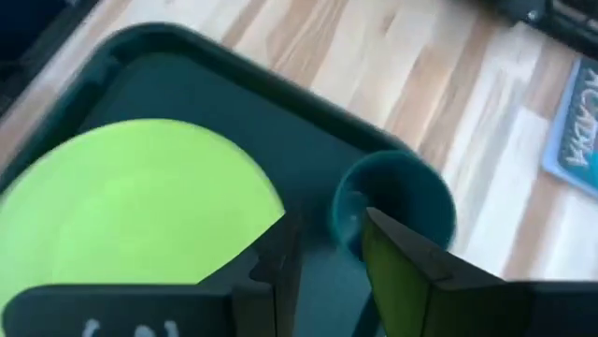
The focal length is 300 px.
Input: Please estimate how far the small booklet at (575, 140) lies ahead of the gripper tips along its pointing axis. Report lengths in m. A rough figure will do. Reply in plain English.
Output: The remaining forward travel before the fingers are even with the small booklet at (575, 140) is 0.25 metres.
Input: Side of the small booklet at (575, 140) with respect to the end effector: left or right? Reply in plain English.
Output: To reach the small booklet at (575, 140), the hand has to go right.
